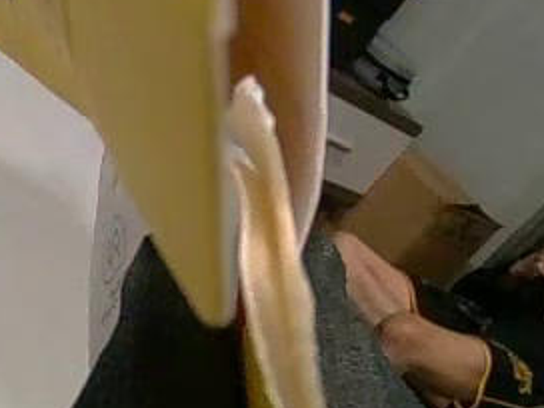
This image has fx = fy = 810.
**Question:** Depth of pixel column 5, row 405 from the viewer, in inches?
**Answer:** I'd estimate 9.4 inches.

**Question:** Depth of pixel column 21, row 157 from the viewer, in inches?
**Answer:** I'd estimate 14.2 inches.

**Question:** Depth of pixel column 353, row 365 from the viewer, in inches?
**Answer:** I'd estimate 2.8 inches.

**Question:** Depth of pixel column 203, row 325 from the viewer, in inches?
**Answer:** I'd estimate 2.8 inches.

**Question:** Depth of pixel column 167, row 59 from the viewer, in inches?
**Answer:** I'd estimate 2.9 inches.

**Question:** Depth of pixel column 9, row 349 from the viewer, in inches?
**Answer:** I'd estimate 10.2 inches.

